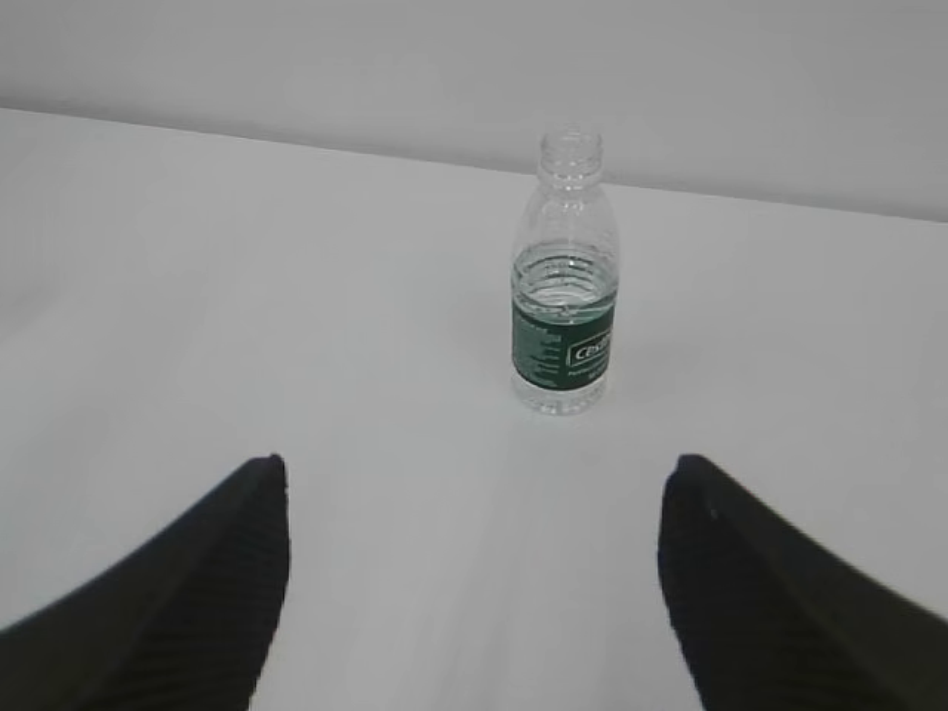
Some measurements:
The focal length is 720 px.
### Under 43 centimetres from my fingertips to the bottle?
yes

